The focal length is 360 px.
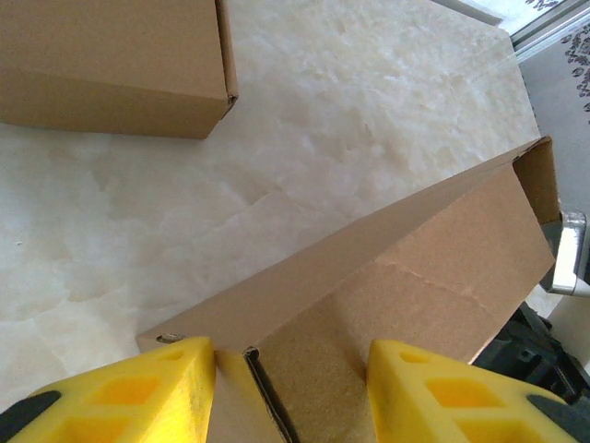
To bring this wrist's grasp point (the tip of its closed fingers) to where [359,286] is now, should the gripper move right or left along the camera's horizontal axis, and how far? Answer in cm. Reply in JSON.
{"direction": "right", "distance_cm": 1.9}

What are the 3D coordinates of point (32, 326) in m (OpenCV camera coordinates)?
(-0.129, 0.051, 0.180)

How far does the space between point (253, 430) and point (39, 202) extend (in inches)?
6.89

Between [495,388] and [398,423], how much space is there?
0.019 m

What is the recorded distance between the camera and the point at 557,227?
0.178m

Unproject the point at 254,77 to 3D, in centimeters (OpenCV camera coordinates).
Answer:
(-2.7, -11.7, 28.8)

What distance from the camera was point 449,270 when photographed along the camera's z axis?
0.401 feet

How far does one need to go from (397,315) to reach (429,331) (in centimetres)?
1.4

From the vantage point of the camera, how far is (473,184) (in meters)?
0.148

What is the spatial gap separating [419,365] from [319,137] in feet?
0.838

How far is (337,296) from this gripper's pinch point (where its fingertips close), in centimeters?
2.0

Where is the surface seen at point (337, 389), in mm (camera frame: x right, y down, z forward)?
(12, 40, 87)

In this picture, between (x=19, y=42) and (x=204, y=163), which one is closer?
(x=19, y=42)

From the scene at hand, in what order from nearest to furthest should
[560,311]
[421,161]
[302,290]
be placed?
[302,290] → [560,311] → [421,161]

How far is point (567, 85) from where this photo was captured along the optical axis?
57.3cm

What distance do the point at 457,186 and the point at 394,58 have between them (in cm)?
28.9

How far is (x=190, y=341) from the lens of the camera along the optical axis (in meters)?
0.087

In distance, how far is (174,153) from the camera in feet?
0.786

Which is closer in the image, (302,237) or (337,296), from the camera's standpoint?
(337,296)

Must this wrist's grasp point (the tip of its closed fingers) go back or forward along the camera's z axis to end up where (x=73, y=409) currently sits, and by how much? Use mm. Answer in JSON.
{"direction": "back", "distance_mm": 34}

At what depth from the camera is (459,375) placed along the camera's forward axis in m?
0.071

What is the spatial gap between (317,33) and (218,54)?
0.526 ft

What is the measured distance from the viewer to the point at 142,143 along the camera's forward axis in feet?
0.755

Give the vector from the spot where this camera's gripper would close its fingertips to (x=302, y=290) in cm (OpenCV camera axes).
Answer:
(0.3, -1.4, 1.9)

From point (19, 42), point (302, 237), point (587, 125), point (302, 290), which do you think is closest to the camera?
point (302, 290)

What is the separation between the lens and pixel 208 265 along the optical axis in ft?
0.768

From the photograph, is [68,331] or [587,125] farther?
[587,125]
